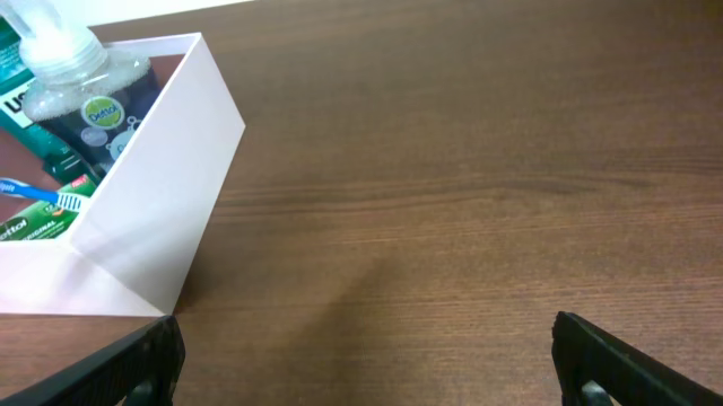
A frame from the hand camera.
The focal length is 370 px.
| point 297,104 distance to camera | 36.8 cm |
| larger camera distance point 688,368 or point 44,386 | point 688,368 |
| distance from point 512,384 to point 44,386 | 19.2 cm |
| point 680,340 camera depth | 18.8 cm |
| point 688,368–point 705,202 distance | 11.7 cm |
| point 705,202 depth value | 23.6 cm |
